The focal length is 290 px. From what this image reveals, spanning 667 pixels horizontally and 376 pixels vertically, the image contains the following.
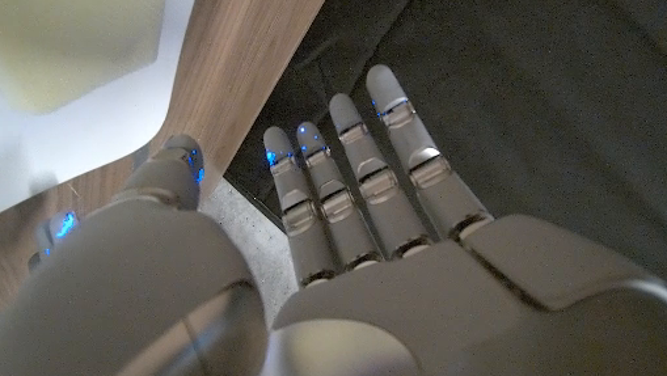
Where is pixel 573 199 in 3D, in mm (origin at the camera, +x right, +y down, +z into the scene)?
(311, 15, 387)

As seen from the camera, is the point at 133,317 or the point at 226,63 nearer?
the point at 133,317

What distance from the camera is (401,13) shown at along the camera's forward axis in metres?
0.361

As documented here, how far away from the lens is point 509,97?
35.6 cm

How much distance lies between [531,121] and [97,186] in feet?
1.580

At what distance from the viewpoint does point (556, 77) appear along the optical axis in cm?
32.5

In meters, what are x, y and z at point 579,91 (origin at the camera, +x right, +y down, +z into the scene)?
(0.264, -0.095, 0.322)

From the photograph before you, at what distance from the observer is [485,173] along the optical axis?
16.61 inches

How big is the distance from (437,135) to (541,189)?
0.151 meters

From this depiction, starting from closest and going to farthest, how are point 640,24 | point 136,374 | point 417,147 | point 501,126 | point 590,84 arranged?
point 136,374 → point 417,147 → point 640,24 → point 590,84 → point 501,126

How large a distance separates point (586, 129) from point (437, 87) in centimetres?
16.9

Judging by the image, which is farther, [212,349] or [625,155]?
[625,155]

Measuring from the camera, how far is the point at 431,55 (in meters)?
0.371

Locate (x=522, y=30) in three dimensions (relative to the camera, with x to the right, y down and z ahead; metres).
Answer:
(0.199, -0.152, 0.317)

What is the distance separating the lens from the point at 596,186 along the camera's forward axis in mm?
365

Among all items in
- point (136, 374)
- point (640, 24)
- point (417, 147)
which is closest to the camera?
point (136, 374)

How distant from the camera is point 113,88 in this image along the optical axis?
0.600ft

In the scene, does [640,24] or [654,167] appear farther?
[654,167]

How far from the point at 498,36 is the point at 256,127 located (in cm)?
42.3

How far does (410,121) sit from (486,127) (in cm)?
31.8

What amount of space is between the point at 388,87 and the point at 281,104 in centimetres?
42.2

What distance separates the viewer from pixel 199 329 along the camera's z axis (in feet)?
0.143

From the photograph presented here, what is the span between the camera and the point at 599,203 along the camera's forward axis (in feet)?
1.230
